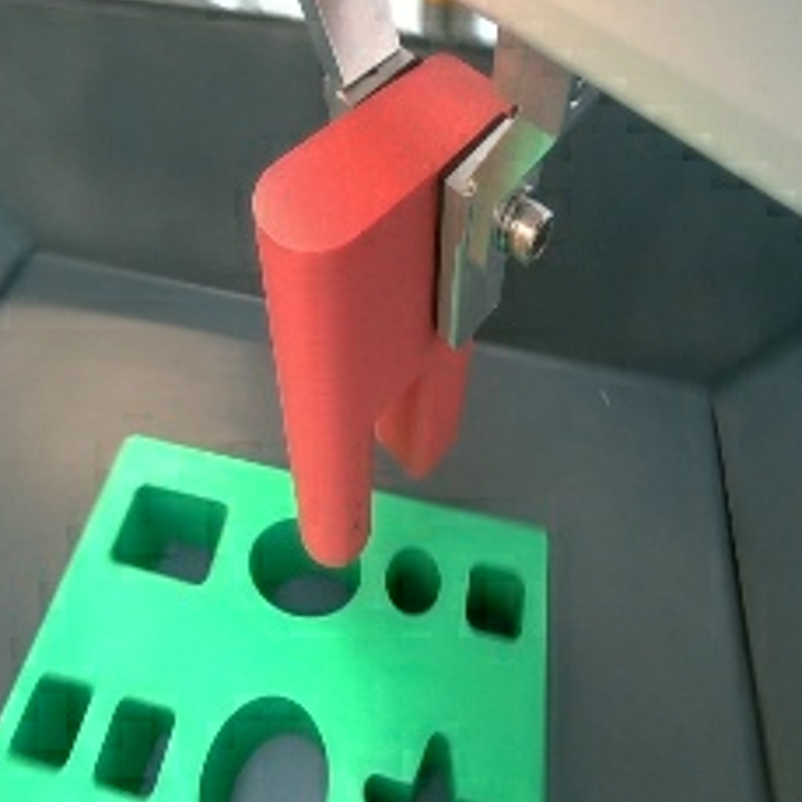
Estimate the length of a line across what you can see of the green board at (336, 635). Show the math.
Actual size ≈ 23.4 cm
Endpoints: (40, 635), (544, 635)
Size in pixels = 544 − 40 = 504 px
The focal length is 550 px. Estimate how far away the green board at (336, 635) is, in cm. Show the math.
Distance from the camera = focal length × actual size / size in pixels = 550 × 23.4 / 504 = 25.5 cm
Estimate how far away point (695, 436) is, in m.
0.368
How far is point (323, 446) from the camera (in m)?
0.132
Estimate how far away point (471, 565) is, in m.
0.269
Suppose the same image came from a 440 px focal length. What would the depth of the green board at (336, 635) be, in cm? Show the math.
Distance from the camera = focal length × actual size / size in pixels = 440 × 23.4 / 504 = 20.4 cm
